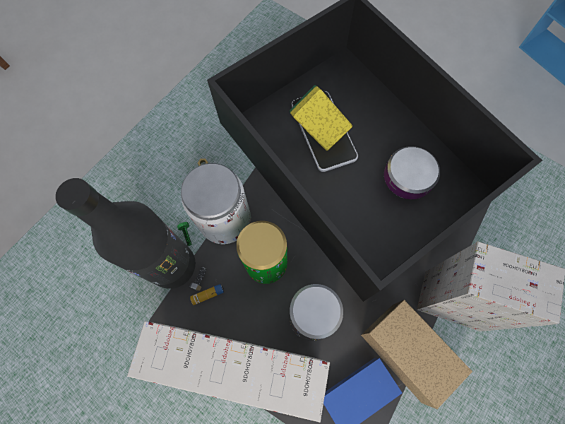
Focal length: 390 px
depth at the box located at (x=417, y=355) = 509 mm
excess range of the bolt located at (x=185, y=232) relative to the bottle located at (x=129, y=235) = 216 mm
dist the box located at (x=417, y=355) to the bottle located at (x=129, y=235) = 389 mm
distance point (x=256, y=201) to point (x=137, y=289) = 235 mm
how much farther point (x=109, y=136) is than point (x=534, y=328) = 1198 mm
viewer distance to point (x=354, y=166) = 670 mm
